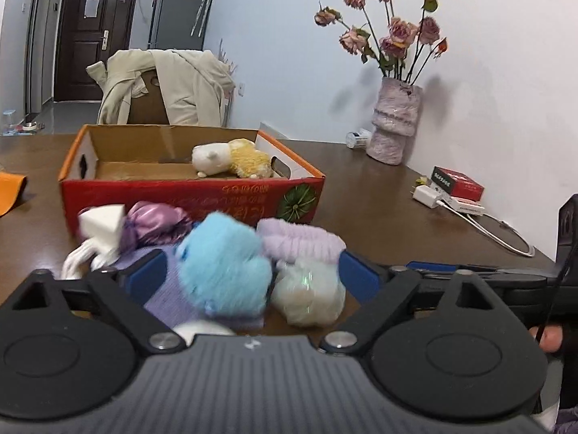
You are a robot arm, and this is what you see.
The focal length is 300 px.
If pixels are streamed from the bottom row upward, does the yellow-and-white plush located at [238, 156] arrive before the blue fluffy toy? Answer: no
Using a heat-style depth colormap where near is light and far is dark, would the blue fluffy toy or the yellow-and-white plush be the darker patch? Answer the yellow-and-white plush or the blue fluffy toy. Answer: the yellow-and-white plush
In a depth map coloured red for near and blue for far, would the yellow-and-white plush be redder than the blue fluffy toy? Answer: no
